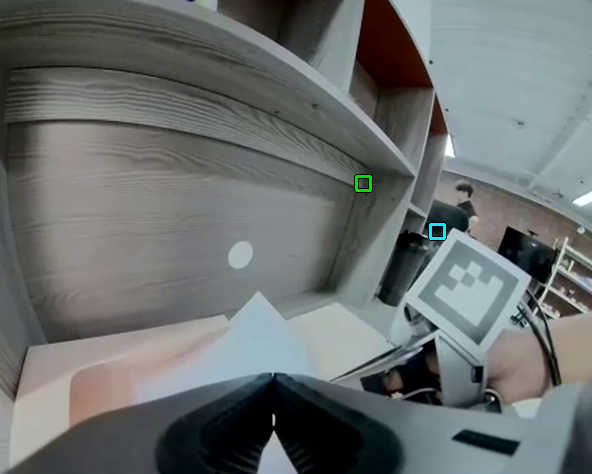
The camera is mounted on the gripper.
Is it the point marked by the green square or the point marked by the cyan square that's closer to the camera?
the point marked by the green square
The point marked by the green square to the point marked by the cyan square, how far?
~0.89m
